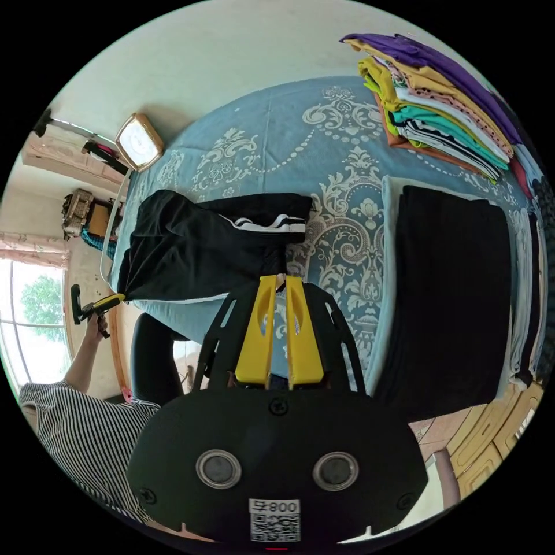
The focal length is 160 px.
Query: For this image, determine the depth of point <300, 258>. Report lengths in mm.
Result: It's about 275 millimeters away.
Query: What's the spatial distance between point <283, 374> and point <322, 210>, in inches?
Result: Looks like 12.0 inches.
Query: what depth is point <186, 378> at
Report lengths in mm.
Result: Its depth is about 1041 millimeters.
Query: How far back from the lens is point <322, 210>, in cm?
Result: 26.5 centimeters, roughly.
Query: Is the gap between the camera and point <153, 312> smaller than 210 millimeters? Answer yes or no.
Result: no
